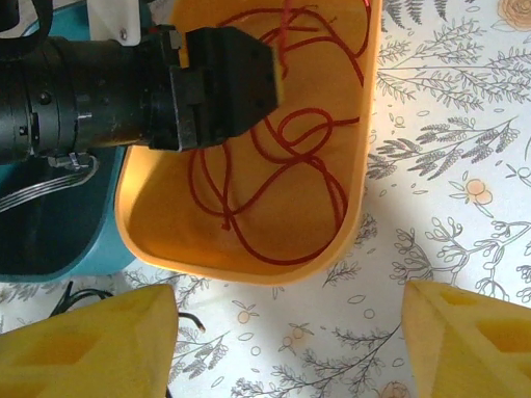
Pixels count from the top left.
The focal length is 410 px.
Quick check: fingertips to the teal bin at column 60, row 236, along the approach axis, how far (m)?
0.223 m.
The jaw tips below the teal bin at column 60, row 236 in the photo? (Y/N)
Y.
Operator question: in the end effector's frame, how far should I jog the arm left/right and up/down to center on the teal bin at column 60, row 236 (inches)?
Left 7.8 in, down 5.9 in.
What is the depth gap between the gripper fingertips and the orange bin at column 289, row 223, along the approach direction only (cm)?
16.5 cm.
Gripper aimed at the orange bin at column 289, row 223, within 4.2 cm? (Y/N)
N.
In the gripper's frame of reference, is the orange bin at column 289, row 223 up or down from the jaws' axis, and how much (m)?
Down 0.096 m.
